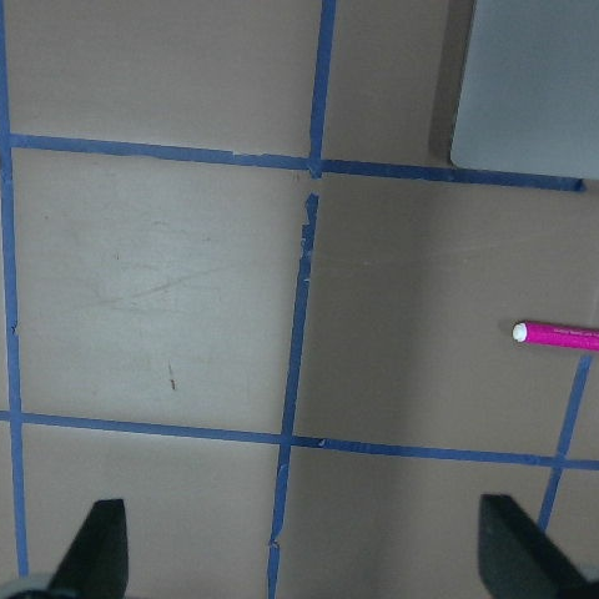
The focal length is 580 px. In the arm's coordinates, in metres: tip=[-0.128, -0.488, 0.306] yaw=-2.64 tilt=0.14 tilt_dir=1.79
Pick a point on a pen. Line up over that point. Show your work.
Pen: pixel (582, 338)
Going straight down, the gripper lands at: (286, 275)
Error right in the picture ≈ 0.237 m
Error up in the picture ≈ -0.055 m
Picture right, in the arm's axes = (cos(yaw), sin(yaw)) = (cos(-2.64), sin(-2.64)) = (-0.877, -0.481)
Picture up, in the arm's axes = (-sin(yaw), cos(yaw)) = (0.481, -0.877)
Move = error right · picture right + error up · picture up = 0.237 · (-0.877, -0.481) + (-0.055) · (0.481, -0.877) = (-0.234, -0.066) m
New position = tip + move = (-0.128, -0.488) + (-0.234, -0.066) = (-0.362, -0.554) m
Length of the move = √((-0.234)² + (-0.066)²) = 0.243 m
Lined up already (within 0.02 m)? 0.243 ≥ 0.02, so no
